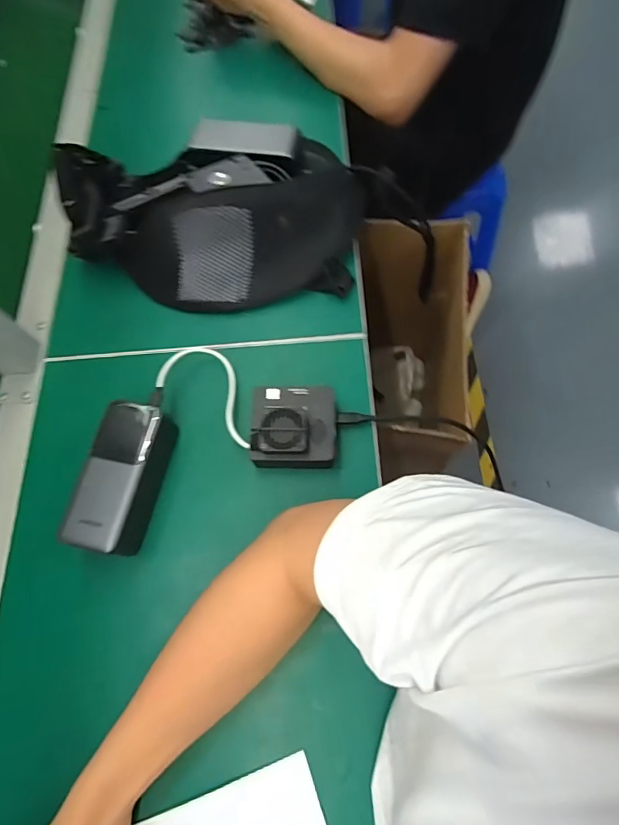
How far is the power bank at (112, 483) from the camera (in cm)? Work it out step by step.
Edge pixels: (156, 391), (99, 552)
True span ≈ 15.8 cm
Span in pixels = √((156 - 99)² + (552 - 391)²) = 171 px
Focal length ≈ 440 px
Depth = focal length × true span / span in pixels = 440 × 15.8 / 171 = 40.7 cm
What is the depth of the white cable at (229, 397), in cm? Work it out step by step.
Edge pixels: (155, 379), (250, 445)
True span ≈ 11.3 cm
Span in pixels = √((250 - 155)² + (445 - 379)²) = 116 px
Depth = focal length × true span / span in pixels = 440 × 11.3 / 116 = 42.9 cm
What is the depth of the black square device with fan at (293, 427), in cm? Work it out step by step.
Edge pixels: (250, 427), (337, 427)
True span ≈ 8.1 cm
Span in pixels = 337 - 250 = 87 px
Depth = focal length × true span / span in pixels = 440 × 8.1 / 87 = 41.0 cm
